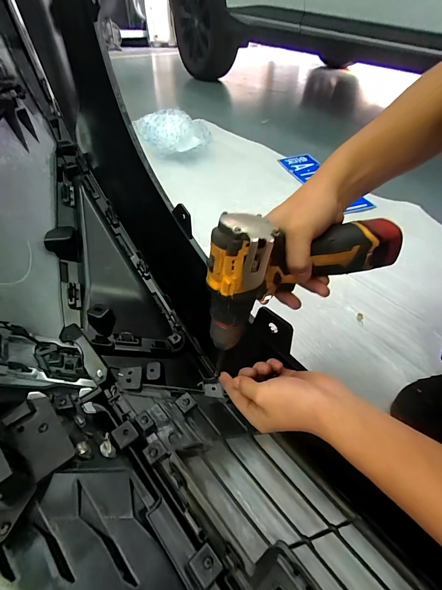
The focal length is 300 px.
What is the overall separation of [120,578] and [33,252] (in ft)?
1.280

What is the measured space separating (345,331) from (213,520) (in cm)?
40.4

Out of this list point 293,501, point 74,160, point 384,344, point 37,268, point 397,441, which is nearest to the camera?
point 397,441

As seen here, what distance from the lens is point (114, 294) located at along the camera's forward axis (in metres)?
0.462

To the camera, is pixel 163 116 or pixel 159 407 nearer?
pixel 159 407

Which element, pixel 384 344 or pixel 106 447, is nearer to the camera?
pixel 106 447

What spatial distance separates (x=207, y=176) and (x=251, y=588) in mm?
1104

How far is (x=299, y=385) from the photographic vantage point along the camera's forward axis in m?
0.308

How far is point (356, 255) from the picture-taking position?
311 millimetres

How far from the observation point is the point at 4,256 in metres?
0.398

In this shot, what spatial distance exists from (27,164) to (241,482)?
54.6 cm

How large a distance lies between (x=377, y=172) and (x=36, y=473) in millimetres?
471

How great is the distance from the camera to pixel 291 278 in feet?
1.048

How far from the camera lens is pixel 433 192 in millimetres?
924

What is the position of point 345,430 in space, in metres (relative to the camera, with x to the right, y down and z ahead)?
(0.113, 0.123, 0.272)

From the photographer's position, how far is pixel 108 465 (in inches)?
12.49

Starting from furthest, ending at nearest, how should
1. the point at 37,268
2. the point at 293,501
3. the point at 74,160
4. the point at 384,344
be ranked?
1. the point at 384,344
2. the point at 74,160
3. the point at 37,268
4. the point at 293,501

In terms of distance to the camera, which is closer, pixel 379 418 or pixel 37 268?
pixel 379 418

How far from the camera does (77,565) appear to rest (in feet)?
0.903

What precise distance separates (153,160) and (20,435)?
3.331 feet

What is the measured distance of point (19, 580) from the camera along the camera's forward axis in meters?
0.263

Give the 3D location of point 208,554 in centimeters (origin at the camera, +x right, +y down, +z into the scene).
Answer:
(-1.2, 24.5, 28.1)

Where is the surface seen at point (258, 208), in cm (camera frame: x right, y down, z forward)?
(13.6, -31.3, 107.1)
